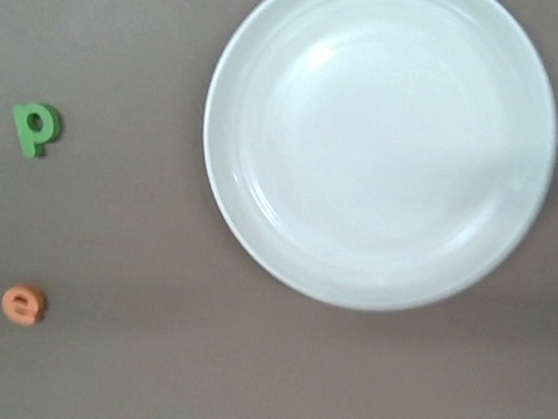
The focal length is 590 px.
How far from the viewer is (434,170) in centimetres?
35.1

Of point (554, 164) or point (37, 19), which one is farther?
point (37, 19)

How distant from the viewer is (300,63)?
347 millimetres

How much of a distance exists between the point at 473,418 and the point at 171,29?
318 mm

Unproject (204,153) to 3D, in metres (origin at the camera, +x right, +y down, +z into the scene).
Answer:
(-0.042, -0.032, 0.350)

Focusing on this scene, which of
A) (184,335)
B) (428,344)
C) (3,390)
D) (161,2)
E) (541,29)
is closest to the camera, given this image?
(541,29)

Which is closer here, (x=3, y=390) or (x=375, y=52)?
(x=375, y=52)

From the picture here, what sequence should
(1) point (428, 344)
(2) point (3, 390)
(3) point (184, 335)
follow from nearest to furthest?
(1) point (428, 344), (3) point (184, 335), (2) point (3, 390)

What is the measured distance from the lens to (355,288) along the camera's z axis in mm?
366

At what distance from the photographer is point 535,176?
0.329 metres

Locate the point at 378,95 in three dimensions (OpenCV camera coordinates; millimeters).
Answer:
(59, -67, 346)

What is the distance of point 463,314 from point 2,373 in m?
0.330

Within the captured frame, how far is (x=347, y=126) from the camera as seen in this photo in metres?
0.353

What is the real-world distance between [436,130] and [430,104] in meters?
0.016

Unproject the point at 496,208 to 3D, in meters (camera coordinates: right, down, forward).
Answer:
(0.130, -0.001, 0.344)

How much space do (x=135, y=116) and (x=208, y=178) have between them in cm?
5.8

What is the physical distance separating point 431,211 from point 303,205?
7.9 cm

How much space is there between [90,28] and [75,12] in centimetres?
1.2

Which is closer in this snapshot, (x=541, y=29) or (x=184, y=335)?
(x=541, y=29)

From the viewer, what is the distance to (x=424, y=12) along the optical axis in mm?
326

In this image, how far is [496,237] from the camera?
0.343 m

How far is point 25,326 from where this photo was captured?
428 mm

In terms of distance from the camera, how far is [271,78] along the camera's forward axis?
0.350 m
